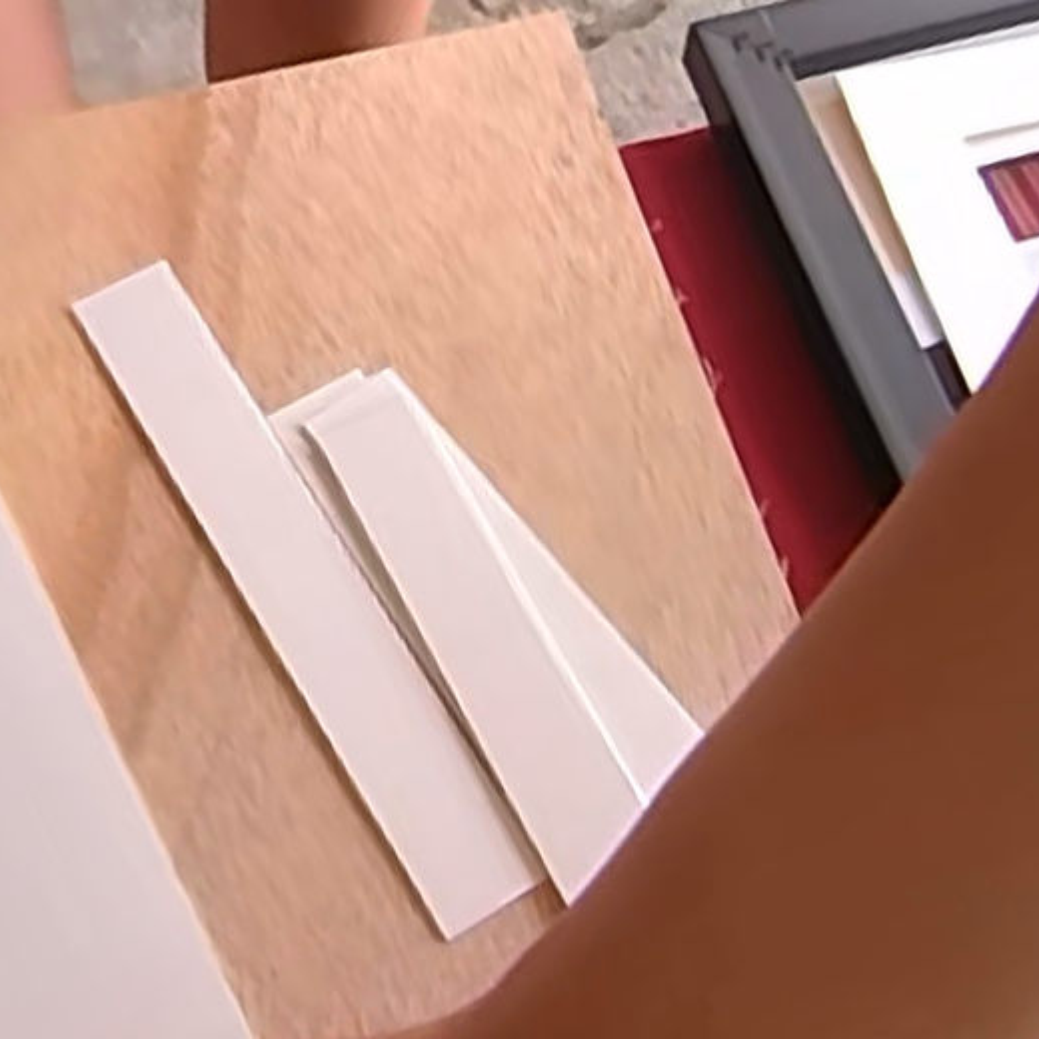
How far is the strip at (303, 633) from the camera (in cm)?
32.6
